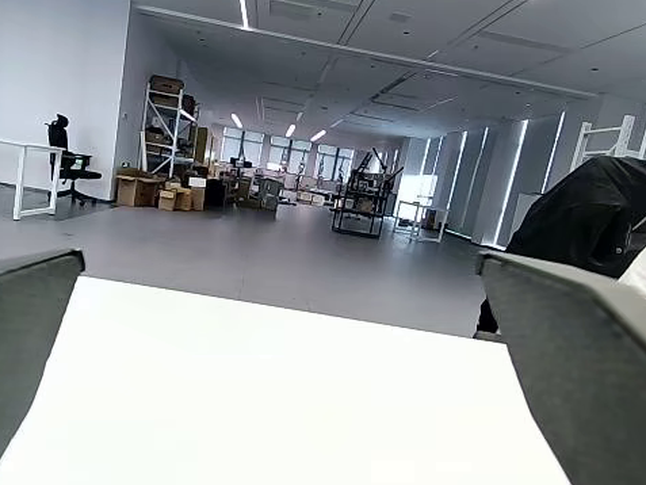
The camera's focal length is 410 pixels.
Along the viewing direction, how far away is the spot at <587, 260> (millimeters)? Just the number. 1112
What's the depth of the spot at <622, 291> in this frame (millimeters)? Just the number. 66
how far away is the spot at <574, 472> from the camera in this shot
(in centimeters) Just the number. 7.0
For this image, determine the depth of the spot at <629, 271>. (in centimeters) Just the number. 81.7
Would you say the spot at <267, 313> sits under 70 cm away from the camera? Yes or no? Yes
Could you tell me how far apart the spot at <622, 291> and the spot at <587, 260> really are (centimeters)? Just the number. 121.5
